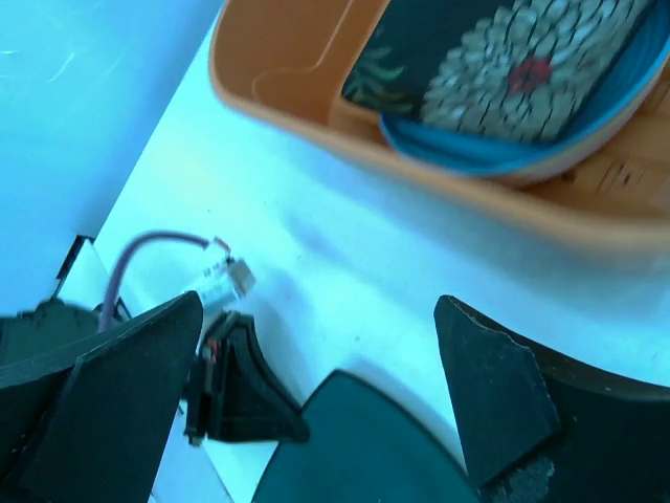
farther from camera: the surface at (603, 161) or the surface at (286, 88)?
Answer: Farther: the surface at (286, 88)
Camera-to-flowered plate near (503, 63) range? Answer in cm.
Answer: About 26.6 centimetres from the camera.
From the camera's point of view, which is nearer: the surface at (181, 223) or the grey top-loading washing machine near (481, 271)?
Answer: I don't see the grey top-loading washing machine anywhere in the frame.
